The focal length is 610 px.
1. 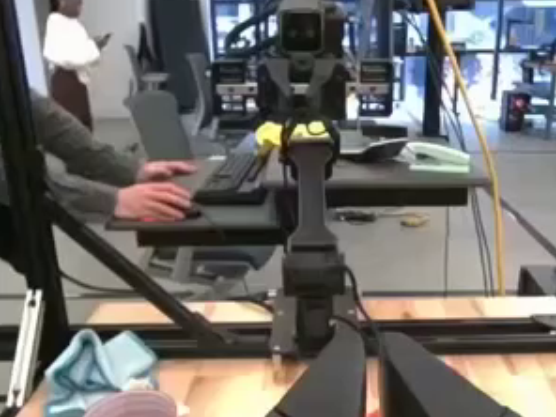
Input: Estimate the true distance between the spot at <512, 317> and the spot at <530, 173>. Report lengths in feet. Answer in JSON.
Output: {"value_ft": 14.4}
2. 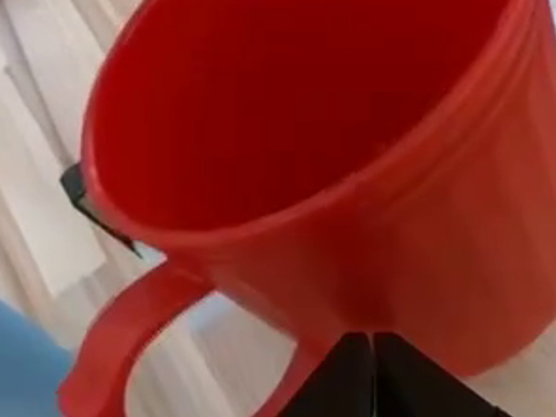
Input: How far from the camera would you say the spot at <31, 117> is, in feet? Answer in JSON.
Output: {"value_ft": 1.5}
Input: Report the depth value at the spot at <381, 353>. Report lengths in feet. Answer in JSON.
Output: {"value_ft": 0.3}
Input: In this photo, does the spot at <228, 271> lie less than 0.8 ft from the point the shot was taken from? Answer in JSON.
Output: {"value": true}
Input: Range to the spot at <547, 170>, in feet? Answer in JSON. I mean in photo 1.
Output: {"value_ft": 16.4}
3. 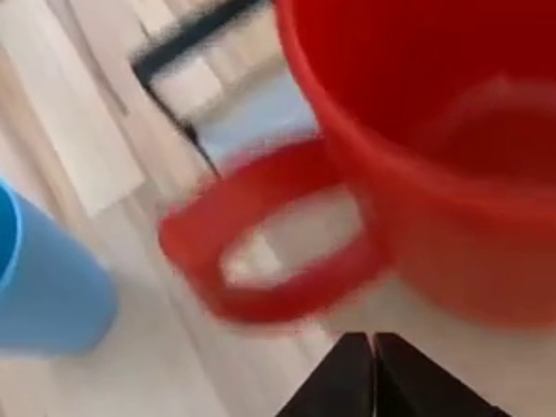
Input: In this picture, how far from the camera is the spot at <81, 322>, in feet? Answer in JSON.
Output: {"value_ft": 1.1}
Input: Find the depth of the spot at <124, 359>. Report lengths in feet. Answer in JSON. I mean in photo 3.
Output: {"value_ft": 1.1}
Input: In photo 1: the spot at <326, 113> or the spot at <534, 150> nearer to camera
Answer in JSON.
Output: {"value": "spot at <326, 113>"}
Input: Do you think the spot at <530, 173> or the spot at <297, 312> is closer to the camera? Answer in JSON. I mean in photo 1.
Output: {"value": "spot at <297, 312>"}
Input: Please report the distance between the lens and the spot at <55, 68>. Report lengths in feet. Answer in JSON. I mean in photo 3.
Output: {"value_ft": 1.4}
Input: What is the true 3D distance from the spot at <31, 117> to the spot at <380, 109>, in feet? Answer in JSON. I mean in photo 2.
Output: {"value_ft": 1.2}
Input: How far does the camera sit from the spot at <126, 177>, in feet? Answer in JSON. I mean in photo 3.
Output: {"value_ft": 1.3}
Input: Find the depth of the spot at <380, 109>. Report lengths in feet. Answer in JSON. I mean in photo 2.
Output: {"value_ft": 0.5}
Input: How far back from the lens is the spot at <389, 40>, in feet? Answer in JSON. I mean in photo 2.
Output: {"value_ft": 0.5}
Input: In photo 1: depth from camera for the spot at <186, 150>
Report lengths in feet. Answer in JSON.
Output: {"value_ft": 8.2}
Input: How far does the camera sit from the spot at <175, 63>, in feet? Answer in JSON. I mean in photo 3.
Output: {"value_ft": 0.6}
